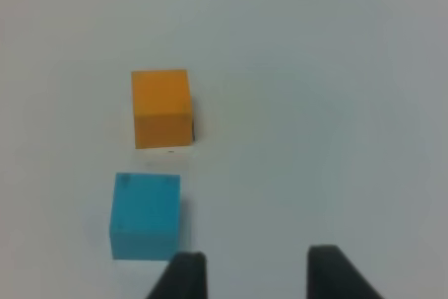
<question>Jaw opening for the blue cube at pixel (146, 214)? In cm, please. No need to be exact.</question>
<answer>4 cm or so.</answer>
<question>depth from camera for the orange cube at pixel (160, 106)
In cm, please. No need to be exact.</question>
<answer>That's 41 cm.</answer>
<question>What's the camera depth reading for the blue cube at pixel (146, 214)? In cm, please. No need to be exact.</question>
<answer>About 36 cm from the camera.</answer>
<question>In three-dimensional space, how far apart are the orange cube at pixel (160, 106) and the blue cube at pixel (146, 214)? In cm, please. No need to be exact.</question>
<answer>That's roughly 8 cm.</answer>
